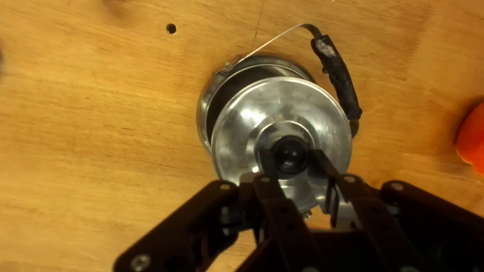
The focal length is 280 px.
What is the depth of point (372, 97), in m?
0.29
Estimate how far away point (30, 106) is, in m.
0.27
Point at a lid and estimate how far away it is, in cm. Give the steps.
Location: (283, 107)
Opposite edges: (212, 135), (347, 120)
Size in the image = √((347 − 212)² + (135 − 120)²) = 136 px
Actual size ≈ 8.9 cm
Depth = focal length × actual size / size in the image = 280 × 8.9 / 136 = 18.3 cm
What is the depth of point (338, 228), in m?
0.11
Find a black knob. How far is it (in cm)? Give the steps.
Location: (289, 147)
Opposite edges: (290, 135), (290, 174)
Size in the image = 174 − 135 = 39 px
Actual size ≈ 2.3 cm
Depth = focal length × actual size / size in the image = 280 × 2.3 / 39 = 16.5 cm
